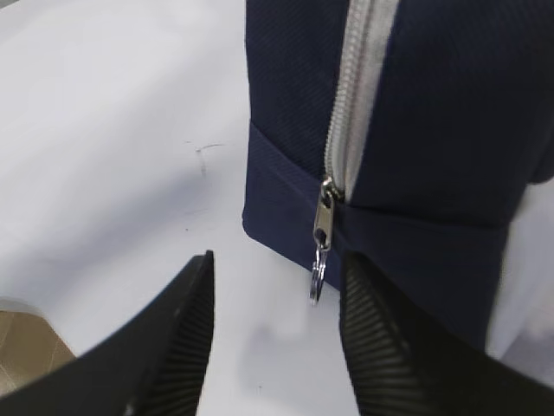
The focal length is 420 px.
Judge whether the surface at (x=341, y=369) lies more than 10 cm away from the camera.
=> Yes
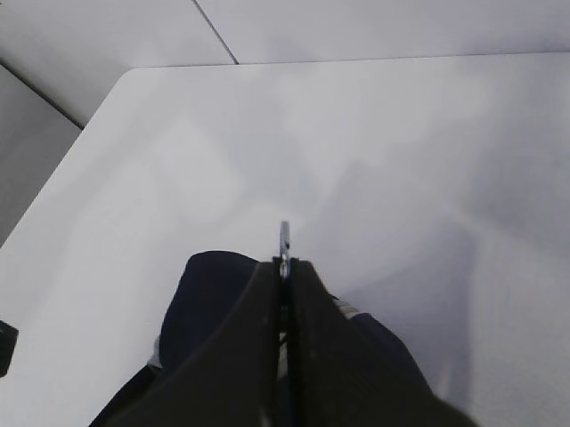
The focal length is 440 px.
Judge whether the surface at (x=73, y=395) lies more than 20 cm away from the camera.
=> Yes
